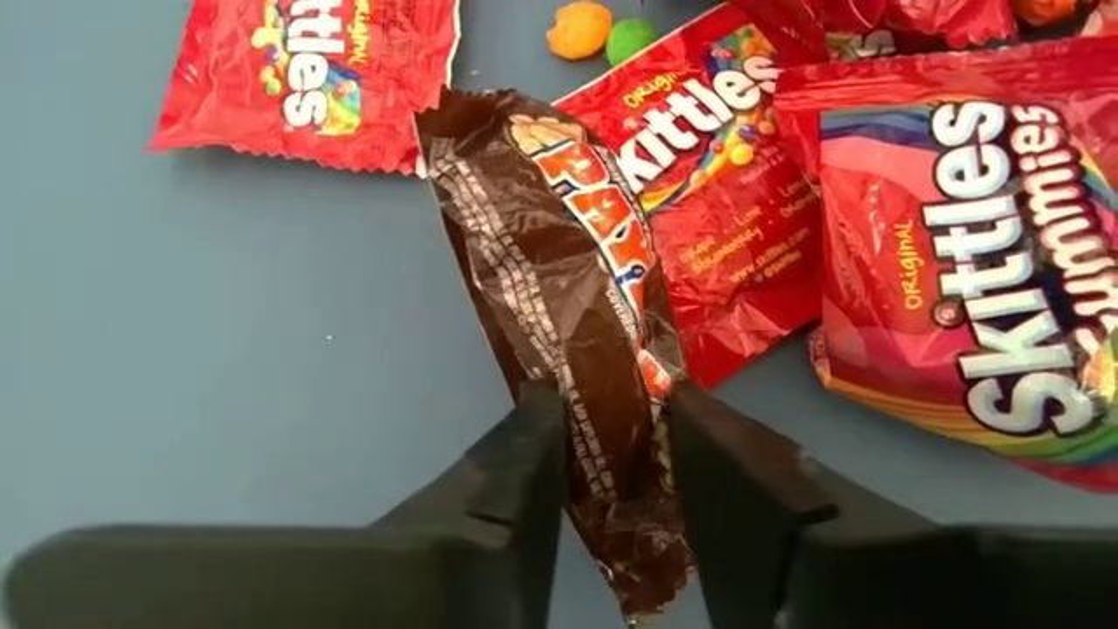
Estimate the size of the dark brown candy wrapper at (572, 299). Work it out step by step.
Physical size ≈ 9.3 cm
Edges: (499, 93), (677, 592)
Apparent size = √((677 − 499)² + (592 − 93)²) = 530 px
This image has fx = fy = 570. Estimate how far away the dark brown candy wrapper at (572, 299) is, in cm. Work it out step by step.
Depth = focal length × physical size / apparent size = 570 × 9.3 / 530 = 10.0 cm
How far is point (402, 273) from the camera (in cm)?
13.1
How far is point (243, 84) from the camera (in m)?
0.139
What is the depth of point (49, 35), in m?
0.155
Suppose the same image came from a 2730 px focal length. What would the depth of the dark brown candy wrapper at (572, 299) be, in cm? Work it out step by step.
Depth = focal length × physical size / apparent size = 2730 × 9.3 / 530 = 47.9 cm
